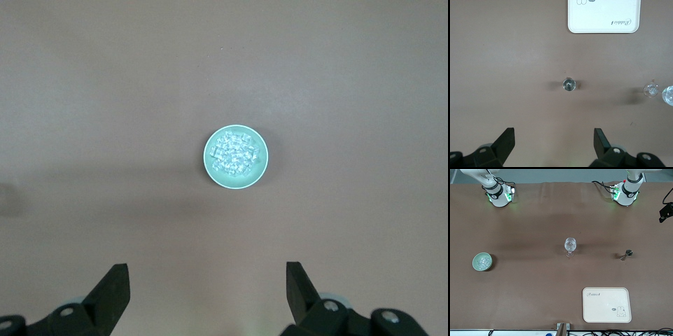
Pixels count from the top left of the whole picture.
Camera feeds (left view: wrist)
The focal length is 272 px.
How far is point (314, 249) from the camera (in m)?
0.650
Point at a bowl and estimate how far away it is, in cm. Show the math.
Pixel: (236, 183)
Edge pixels: (203, 156), (268, 156)
Size in pixels = 268 - 203 = 65 px
True size ≈ 13.8 cm
Distance from the camera = focal length * true size / size in pixels = 272 * 13.8 / 65 = 57.7 cm
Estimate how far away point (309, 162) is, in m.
0.617
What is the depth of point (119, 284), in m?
0.136
